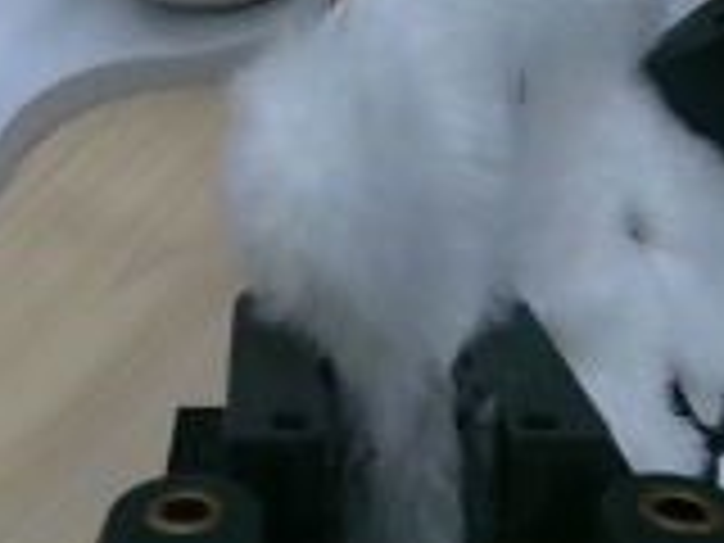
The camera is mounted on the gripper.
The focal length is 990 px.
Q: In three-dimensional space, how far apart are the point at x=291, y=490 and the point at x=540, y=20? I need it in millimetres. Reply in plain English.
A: distance from the point at x=291, y=490 to the point at x=540, y=20 is roughly 88 millimetres
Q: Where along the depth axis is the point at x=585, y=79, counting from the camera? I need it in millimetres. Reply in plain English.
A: In this image, the depth of the point at x=585, y=79 is roughly 144 millimetres.
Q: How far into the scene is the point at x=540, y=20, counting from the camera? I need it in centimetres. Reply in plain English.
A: Relative to the camera, the point at x=540, y=20 sits at a depth of 14.2 centimetres.
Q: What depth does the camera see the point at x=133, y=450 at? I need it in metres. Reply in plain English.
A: Looking through the camera, the point at x=133, y=450 is about 0.253 metres away.
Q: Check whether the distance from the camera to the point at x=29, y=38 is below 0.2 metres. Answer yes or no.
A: No
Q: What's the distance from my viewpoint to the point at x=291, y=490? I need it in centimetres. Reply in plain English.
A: In this image, the depth of the point at x=291, y=490 is roughly 7.9 centimetres.
